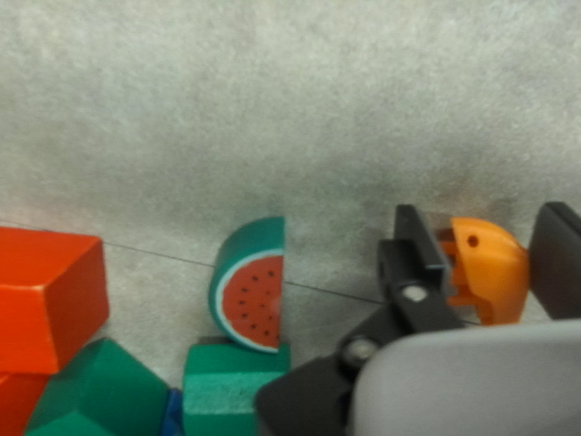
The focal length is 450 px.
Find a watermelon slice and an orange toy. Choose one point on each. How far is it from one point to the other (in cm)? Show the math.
Watermelon slice: pixel (248, 268), depth ≈ 15.2 cm
Orange toy: pixel (31, 273), depth ≈ 14.1 cm
Difference in the image plane ≈ 6.7 cm
Depth difference = 15.2 - 14.1 = 1.1 cm
Distance = sqrt(difference in the image plane^2 + depth difference^2) = sqrt(6.7^2 + 1.1^2) = 6.8 cm
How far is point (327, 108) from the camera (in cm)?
14.3
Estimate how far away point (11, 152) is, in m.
0.145
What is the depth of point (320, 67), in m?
0.136
